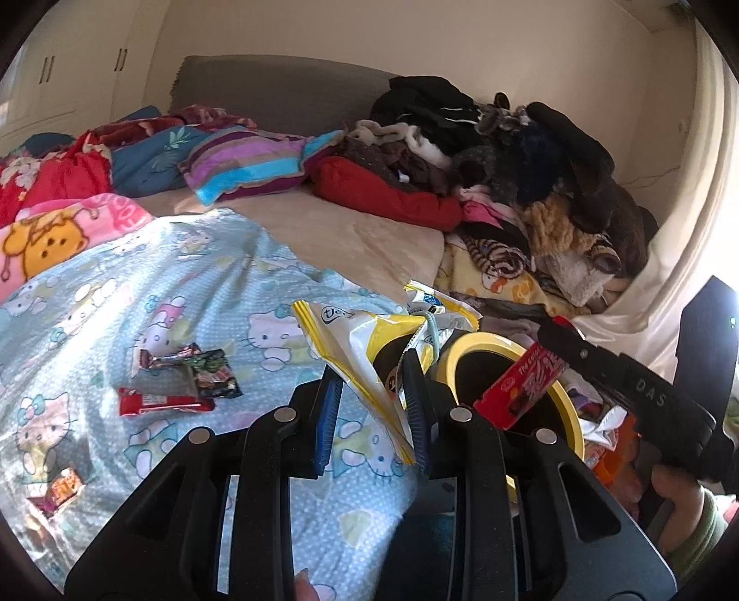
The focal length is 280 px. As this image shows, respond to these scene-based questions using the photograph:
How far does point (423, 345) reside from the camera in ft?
0.430

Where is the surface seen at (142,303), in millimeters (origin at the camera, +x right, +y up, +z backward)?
(-305, -12, -291)

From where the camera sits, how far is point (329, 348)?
4.20 inches

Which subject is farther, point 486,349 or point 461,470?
point 486,349

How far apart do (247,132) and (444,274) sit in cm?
80.1

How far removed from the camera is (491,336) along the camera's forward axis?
41.7 cm

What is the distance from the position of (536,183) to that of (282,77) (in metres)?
1.487

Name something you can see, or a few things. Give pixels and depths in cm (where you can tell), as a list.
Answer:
- small orange wrapper (63, 487)
- yellow-rimmed trash bin (569, 407): 35.2 cm
- tube (522, 389): 16.8 cm
- Hello Kitty sheet (138, 296): 29.6 cm

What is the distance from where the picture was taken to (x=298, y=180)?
82.1 centimetres

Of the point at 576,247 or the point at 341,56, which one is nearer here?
the point at 576,247

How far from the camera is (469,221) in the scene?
95.3 cm

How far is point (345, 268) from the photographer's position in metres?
0.544

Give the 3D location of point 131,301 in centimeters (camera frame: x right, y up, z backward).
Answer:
(-32.1, -0.9, -28.5)

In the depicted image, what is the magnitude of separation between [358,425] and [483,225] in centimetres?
85.5

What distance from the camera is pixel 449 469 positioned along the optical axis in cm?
6.4

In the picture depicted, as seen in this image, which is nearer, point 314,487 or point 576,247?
point 314,487

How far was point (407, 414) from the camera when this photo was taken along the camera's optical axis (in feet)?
0.342

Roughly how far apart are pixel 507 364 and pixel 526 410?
0.945 feet
